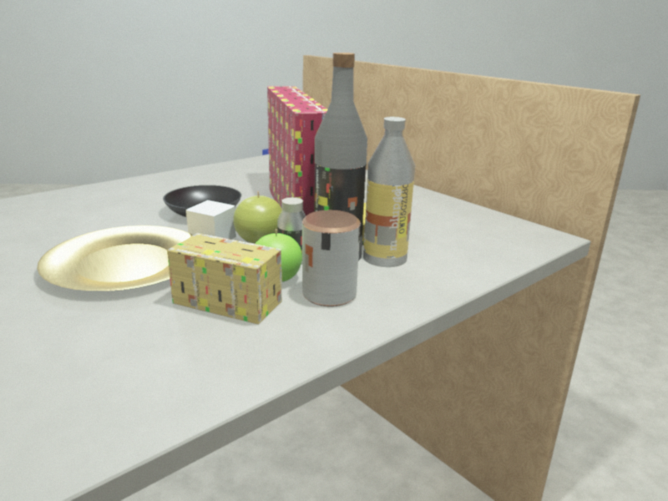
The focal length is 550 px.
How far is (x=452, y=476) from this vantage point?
53.70 inches

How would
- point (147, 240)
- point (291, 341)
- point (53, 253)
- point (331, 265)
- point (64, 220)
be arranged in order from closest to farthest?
point (291, 341) → point (331, 265) → point (53, 253) → point (147, 240) → point (64, 220)

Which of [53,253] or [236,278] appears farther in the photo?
[53,253]

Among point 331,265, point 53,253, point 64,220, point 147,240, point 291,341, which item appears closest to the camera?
point 291,341

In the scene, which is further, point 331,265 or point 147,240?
point 147,240

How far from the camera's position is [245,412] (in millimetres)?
523

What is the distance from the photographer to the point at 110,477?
17.58 inches

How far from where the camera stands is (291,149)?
856 millimetres

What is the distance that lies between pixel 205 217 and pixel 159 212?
0.662 feet

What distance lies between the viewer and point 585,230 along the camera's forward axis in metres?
0.965

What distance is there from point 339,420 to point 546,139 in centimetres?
95.3

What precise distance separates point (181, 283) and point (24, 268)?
0.907 feet

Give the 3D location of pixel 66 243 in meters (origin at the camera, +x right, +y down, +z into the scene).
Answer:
(-0.412, -0.011, 0.839)

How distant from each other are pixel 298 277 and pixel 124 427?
0.342 metres

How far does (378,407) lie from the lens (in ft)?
5.113

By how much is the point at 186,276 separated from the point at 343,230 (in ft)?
0.670

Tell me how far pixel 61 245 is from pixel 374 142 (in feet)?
2.443

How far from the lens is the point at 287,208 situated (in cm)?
79.5

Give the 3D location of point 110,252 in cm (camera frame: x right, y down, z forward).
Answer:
(-34.4, 0.3, 84.0)

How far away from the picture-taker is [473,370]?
1249 mm

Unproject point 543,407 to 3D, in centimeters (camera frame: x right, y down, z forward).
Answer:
(43.2, 32.3, 112.6)

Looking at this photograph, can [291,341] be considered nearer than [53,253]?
Yes

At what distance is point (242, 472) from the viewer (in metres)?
1.359
